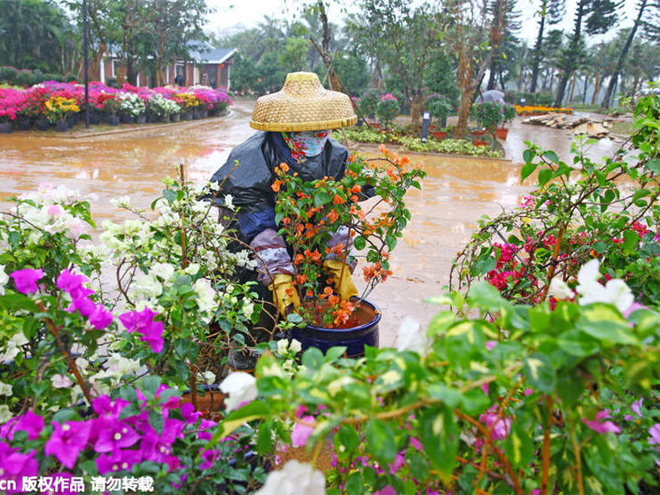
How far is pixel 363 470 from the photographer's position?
3.07ft

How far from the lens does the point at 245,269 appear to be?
8.20 ft

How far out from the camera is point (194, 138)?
43.5 feet

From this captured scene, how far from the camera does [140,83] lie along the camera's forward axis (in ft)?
112

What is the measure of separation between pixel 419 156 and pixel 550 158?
10166 millimetres

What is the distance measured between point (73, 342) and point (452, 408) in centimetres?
85

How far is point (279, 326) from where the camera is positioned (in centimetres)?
166

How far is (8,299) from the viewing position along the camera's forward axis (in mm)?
961

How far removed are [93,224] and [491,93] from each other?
18.5m

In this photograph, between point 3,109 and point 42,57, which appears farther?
point 42,57

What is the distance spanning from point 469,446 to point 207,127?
54.6 feet

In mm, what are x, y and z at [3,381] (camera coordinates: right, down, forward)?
(-864, 353, 1285)

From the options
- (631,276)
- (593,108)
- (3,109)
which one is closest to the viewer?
(631,276)

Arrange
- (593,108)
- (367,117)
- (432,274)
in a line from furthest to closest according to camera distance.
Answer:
(593,108) > (367,117) > (432,274)

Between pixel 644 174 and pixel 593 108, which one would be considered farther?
pixel 593 108

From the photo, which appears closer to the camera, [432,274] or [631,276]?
[631,276]

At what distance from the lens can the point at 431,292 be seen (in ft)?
12.7

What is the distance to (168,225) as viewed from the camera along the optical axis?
1.66m

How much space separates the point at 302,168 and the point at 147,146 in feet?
33.0

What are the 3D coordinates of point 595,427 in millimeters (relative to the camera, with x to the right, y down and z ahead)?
(411, 278, 781)

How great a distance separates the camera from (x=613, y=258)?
184cm

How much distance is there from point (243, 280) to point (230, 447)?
1437 mm

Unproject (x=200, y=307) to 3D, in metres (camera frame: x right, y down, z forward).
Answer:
(-0.32, 0.15, 1.22)
